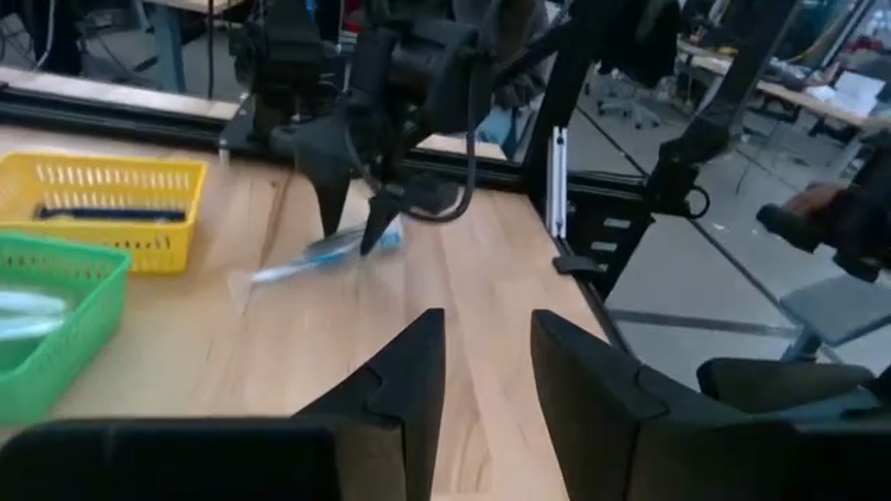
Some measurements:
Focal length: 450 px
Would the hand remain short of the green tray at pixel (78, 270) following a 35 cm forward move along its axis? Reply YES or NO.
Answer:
NO
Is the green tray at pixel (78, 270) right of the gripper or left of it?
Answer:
left
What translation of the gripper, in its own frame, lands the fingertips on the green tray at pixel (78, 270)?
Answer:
27.4 cm to the left, then 6.3 cm down, then 19.6 cm forward
